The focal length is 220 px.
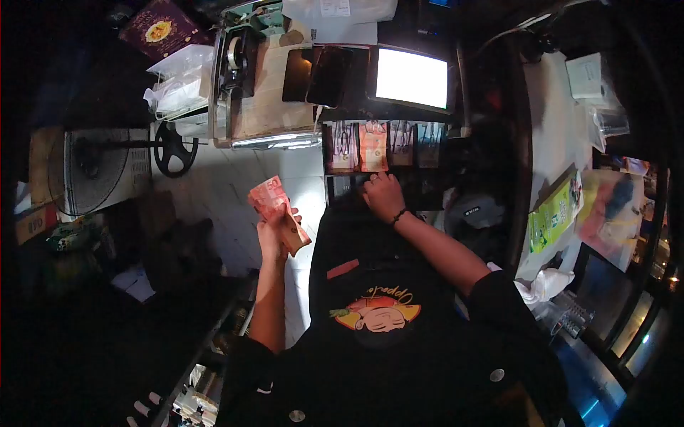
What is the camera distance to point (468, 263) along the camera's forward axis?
32.5 centimetres

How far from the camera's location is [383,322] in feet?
0.760

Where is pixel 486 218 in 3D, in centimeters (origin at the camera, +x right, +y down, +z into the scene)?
(50.1, 2.2, 69.3)

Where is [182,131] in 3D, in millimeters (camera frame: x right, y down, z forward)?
(-820, -398, 780)

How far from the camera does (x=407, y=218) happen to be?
435 mm

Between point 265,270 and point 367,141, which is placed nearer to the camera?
point 265,270

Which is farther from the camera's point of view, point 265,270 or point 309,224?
point 309,224

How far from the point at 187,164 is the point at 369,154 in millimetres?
1278

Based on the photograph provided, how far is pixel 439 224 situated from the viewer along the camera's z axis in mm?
778

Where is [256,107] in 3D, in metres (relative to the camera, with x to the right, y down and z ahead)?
(-0.255, -0.286, 0.504)

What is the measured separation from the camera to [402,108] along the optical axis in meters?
0.437

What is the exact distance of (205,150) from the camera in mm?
1127

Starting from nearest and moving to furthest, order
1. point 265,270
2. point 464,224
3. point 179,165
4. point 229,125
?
point 265,270 → point 229,125 → point 464,224 → point 179,165

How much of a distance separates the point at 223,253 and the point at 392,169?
1.290 meters

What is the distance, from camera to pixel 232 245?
4.270ft

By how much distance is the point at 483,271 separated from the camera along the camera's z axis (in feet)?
1.030

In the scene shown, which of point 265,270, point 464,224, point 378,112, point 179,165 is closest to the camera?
point 265,270

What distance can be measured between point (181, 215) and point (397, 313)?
1.580 metres

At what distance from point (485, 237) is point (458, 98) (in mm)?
546

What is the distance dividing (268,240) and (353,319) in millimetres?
230

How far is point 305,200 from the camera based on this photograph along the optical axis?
123.6 cm

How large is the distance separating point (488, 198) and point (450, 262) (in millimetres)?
489

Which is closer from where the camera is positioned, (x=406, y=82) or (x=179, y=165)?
(x=406, y=82)
